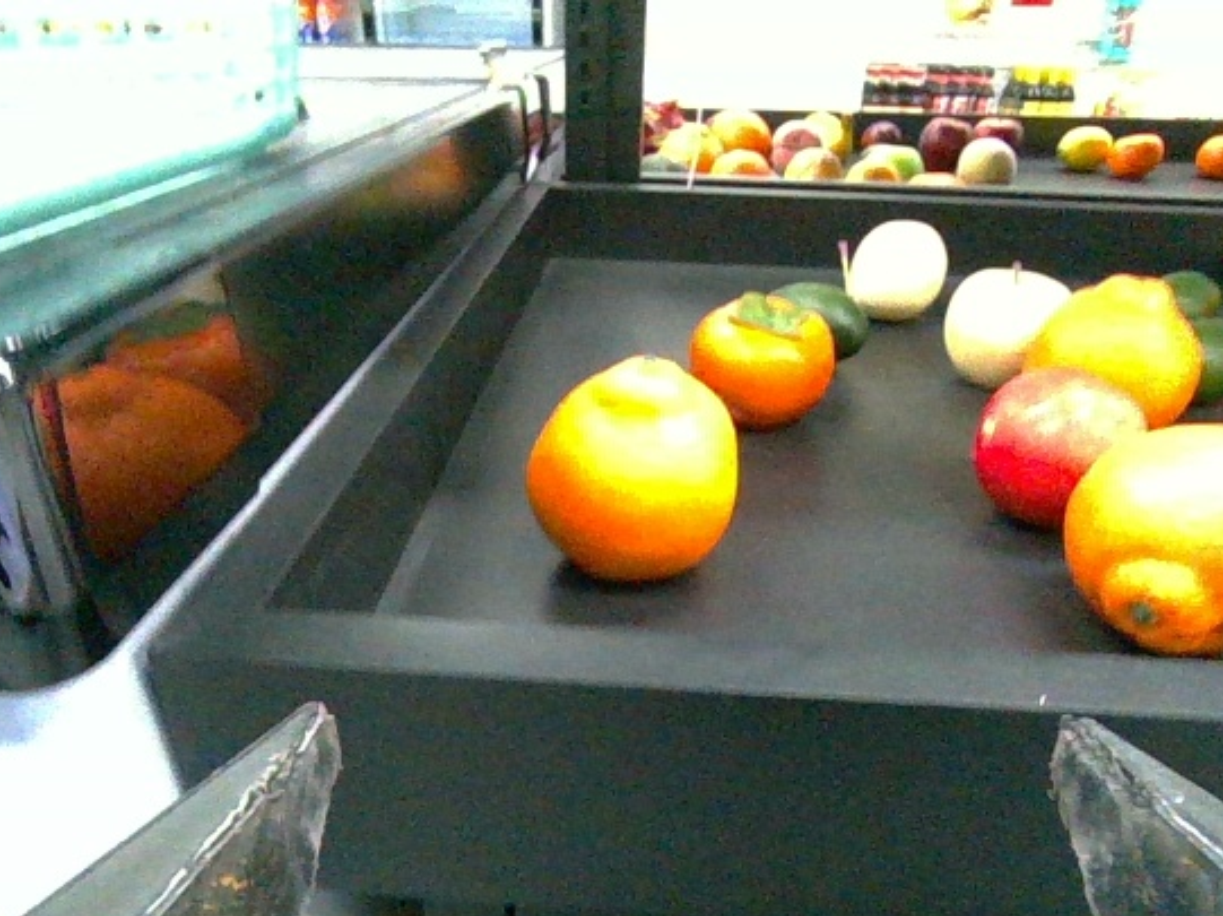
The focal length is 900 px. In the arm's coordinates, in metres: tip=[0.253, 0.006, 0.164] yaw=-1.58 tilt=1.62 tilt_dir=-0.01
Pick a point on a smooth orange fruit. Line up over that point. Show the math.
Smooth orange fruit: at (636, 469)
Where the gripper would land: below the picture
Gap right in the picture ≈ 0.003 m
Gap up in the picture ≈ 0.249 m
Picture right, in the arm's axes = (cos(yaw), sin(yaw)) = (cos(-1.58), sin(-1.58)) = (-0.009, -1.000)
Picture up, in the arm's axes = (-sin(yaw), cos(yaw)) = (1.000, -0.009)
Move = gap right · picture right + gap up · picture up = 0.003 · (-0.009, -1.000) + 0.249 · (1.000, -0.009) = (0.249, -0.005) m
New position = tip + move = (0.253, 0.006) + (0.249, -0.005) = (0.502, 0.001) m
Distance to move = √(0.249² + (-0.005)²) = 0.249 m
Lined up before the move (within 0.02 m)? 0.249 ≥ 0.02, so no
